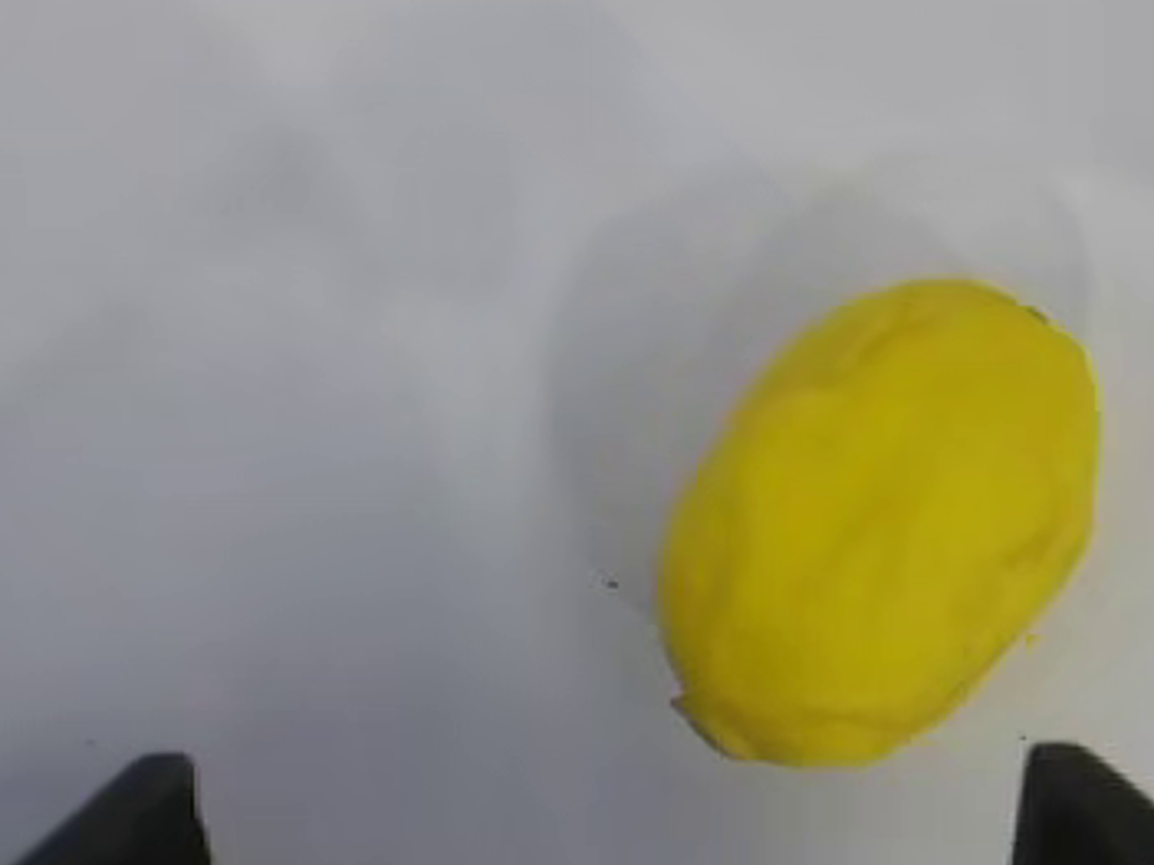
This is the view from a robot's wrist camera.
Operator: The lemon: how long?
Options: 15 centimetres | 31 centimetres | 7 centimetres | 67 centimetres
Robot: 7 centimetres
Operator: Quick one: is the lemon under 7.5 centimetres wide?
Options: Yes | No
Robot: Yes
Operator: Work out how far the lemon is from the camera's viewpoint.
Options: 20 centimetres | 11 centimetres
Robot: 20 centimetres
